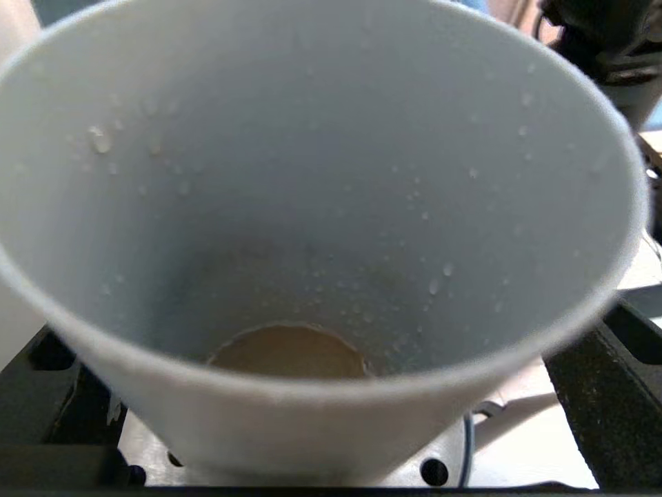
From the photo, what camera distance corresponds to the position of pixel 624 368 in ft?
0.267

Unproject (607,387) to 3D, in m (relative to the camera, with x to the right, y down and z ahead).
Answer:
(0.051, 0.026, 0.086)

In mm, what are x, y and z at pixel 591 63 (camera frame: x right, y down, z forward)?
(160, -114, 292)

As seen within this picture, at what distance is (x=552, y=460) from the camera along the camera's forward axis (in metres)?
0.690

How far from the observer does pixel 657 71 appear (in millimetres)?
298

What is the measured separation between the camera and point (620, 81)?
0.298 metres

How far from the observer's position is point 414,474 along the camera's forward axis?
0.443 feet

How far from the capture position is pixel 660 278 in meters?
0.309

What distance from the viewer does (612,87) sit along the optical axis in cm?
30.1

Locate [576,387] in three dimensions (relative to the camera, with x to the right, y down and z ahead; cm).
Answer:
(5.0, 2.8, 9.4)

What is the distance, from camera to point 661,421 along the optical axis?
7.3 centimetres

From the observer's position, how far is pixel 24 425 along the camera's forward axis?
0.213ft
